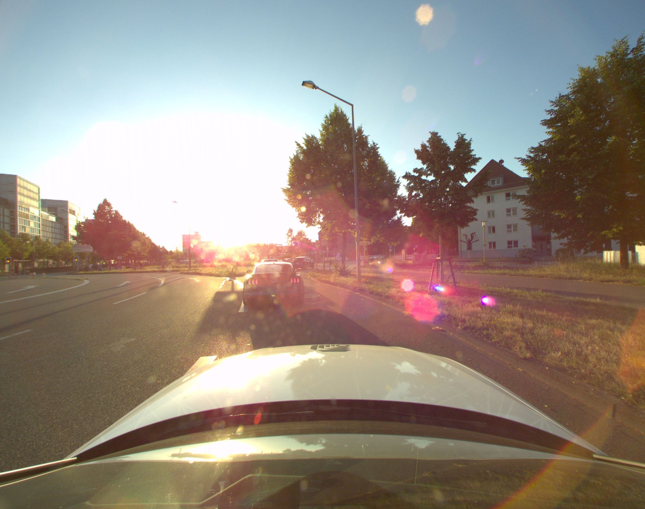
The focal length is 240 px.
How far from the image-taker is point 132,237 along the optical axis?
52367 millimetres

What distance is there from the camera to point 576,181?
39.3ft

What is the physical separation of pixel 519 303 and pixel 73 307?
13.4 m

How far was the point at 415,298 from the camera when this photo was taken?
7.42 metres

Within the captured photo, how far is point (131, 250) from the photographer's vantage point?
53.0 m

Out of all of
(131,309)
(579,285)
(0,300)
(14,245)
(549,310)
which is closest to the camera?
(549,310)

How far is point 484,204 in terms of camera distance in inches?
1689

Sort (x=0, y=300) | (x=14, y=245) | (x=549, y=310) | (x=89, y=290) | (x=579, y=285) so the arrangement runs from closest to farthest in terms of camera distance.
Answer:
(x=549, y=310)
(x=579, y=285)
(x=0, y=300)
(x=89, y=290)
(x=14, y=245)

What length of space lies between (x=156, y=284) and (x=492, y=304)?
57.4 feet

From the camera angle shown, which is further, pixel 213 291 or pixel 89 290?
pixel 89 290

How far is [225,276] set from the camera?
20.9 metres

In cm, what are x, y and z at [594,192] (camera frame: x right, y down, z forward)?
(1105, -247, 997)

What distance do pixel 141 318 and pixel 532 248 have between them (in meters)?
50.0

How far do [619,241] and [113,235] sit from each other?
6968 cm

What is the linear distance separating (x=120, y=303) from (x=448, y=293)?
37.2 feet

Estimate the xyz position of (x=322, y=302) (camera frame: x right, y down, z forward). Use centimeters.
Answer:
(-15, 160, 790)

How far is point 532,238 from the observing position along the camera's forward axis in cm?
3876

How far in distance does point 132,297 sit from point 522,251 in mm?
40526

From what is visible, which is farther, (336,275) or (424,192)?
(336,275)

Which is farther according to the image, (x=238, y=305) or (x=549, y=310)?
(x=238, y=305)

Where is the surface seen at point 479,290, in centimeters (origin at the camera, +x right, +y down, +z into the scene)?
(542, 132, 859)

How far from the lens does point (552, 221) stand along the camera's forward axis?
11788 mm

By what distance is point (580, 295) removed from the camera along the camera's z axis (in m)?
7.34
